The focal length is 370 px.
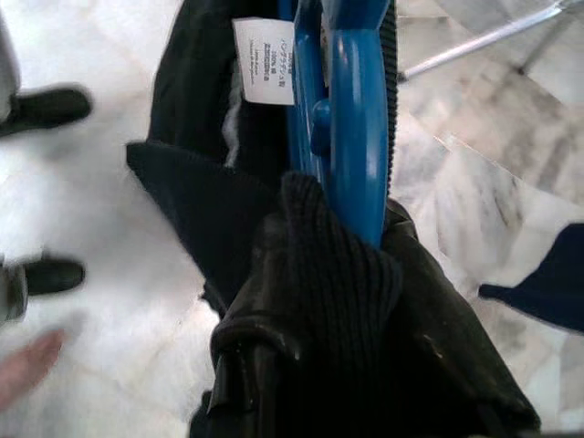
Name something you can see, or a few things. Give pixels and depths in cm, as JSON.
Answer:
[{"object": "white label", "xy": [265, 61], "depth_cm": 14.6}, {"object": "hook", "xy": [342, 119], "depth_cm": 6.4}]

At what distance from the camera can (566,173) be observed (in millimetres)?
1094

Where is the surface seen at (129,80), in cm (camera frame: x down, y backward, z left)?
(-26.3, -72.3, 32.0)

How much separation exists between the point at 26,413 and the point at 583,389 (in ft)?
4.426

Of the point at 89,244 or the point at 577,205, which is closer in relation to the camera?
the point at 89,244

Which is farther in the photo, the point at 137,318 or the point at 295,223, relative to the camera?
the point at 137,318

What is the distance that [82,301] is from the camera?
656mm

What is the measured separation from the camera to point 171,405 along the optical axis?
68.6 centimetres

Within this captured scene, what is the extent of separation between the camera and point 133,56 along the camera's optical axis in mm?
733

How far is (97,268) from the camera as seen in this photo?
66.8cm

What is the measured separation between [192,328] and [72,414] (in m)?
0.239

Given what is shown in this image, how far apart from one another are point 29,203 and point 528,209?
119.2 centimetres

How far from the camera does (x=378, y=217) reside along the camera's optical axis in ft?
0.217

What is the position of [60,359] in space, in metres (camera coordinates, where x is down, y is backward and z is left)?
(0.251, -0.636, 0.400)

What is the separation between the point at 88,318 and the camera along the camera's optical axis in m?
0.657

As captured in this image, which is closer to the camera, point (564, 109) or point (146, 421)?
point (146, 421)

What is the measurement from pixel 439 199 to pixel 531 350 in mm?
494

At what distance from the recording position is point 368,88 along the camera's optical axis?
0.062 m
